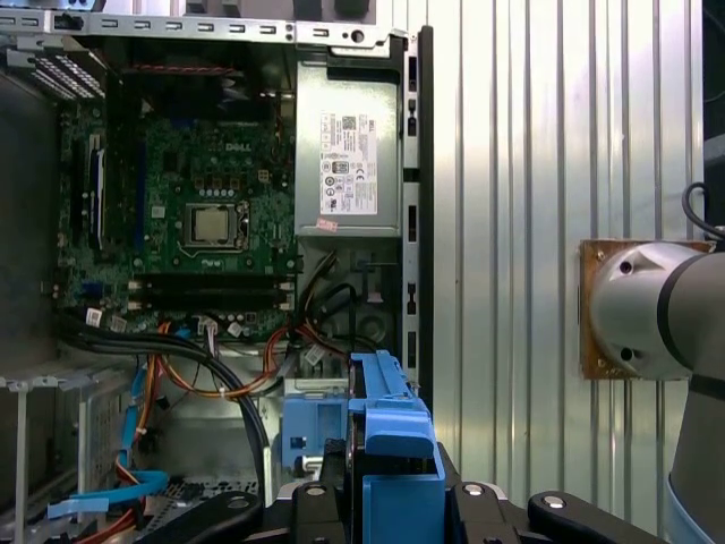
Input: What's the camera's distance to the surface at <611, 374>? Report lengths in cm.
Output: Approx. 49.5 centimeters.
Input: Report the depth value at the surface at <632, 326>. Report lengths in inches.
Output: Approx. 17.3 inches.
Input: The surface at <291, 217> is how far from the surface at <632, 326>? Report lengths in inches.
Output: Approx. 14.2 inches.
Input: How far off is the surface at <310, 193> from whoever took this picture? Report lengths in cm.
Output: Approx. 33.2 centimeters.
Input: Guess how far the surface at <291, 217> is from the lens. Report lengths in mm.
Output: Approx. 469 millimeters.
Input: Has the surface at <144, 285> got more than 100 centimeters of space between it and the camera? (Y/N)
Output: N.
